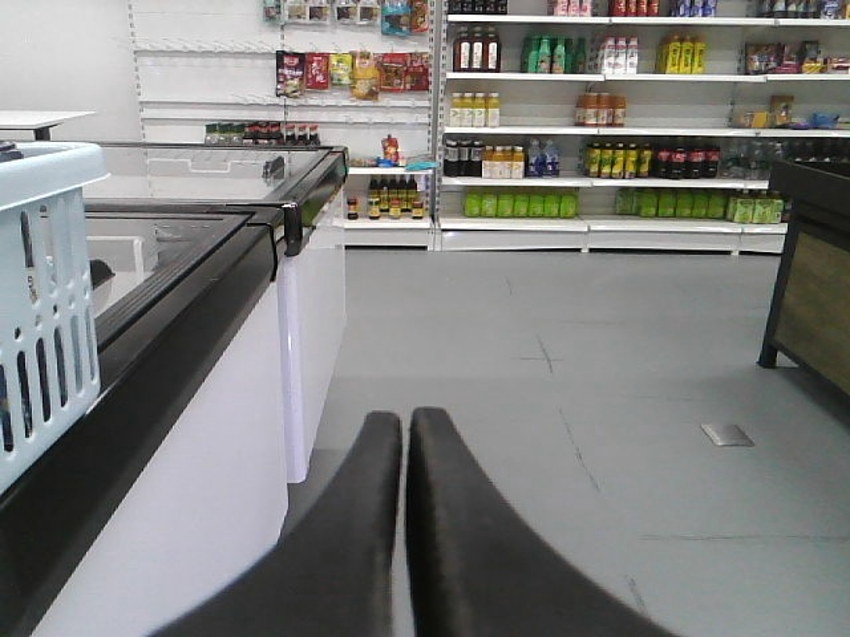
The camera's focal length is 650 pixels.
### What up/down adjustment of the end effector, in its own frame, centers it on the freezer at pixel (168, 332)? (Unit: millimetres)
down by 151 millimetres

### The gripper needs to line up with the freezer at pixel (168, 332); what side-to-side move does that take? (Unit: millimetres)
left by 185 millimetres

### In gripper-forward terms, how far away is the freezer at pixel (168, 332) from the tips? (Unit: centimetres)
approx. 37.4 centimetres

